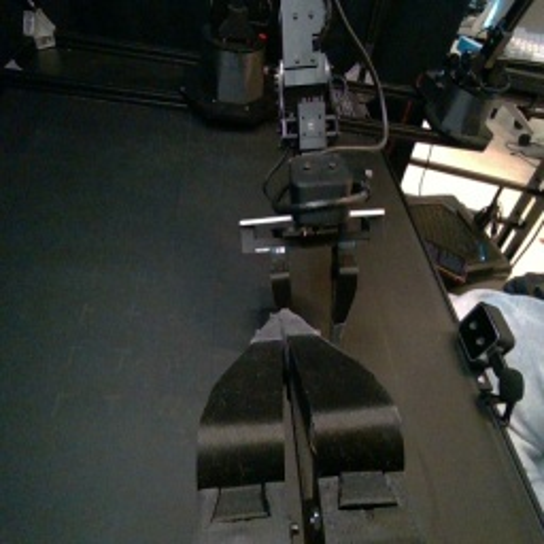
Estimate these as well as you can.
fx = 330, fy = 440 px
**Question:** how far apart point (x=28, y=149) and point (x=260, y=285)
a: 16.2 inches
b: 7.0 inches
c: 10.7 inches
**Answer:** a

**Question:** Is point (x=13, y=164) located more distant from the camera compared to point (x=243, y=296)?
a: No
b: Yes
**Answer:** b

**Question:** Point (x=28, y=47) is how far from the camera?
a: 55.7 inches
b: 113.2 inches
c: 27.4 inches
**Answer:** c

**Question:** between point (x=28, y=149) and point (x=260, y=285) which is further from camera
a: point (x=28, y=149)
b: point (x=260, y=285)
**Answer:** a

**Question:** How much distance separates the camera from point (x=213, y=134)?
a: 4.8 inches
b: 14.4 inches
c: 24.9 inches
d: 8.3 inches
**Answer:** c

**Question:** What distance separates point (x=268, y=168) from the camera?
a: 13.9 inches
b: 39.8 inches
c: 67.3 inches
d: 23.6 inches
**Answer:** d

